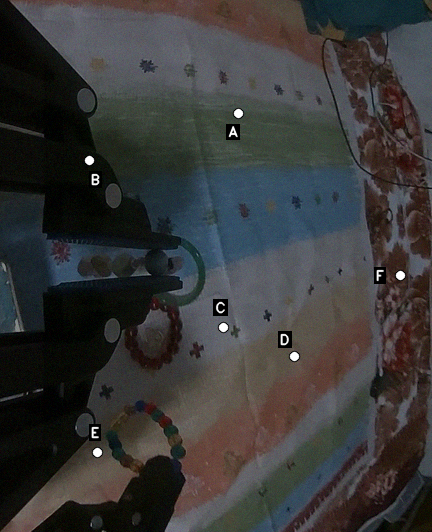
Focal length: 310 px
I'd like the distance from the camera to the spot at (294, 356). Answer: 45.8 cm
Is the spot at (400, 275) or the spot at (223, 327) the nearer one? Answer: the spot at (223, 327)
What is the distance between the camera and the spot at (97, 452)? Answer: 26.3 cm
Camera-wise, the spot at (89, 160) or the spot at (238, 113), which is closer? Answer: the spot at (89, 160)
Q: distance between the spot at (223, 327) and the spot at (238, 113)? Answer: 28.0 cm
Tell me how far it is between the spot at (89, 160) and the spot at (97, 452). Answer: 30.9 cm
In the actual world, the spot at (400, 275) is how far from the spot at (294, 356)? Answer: 44.9 cm
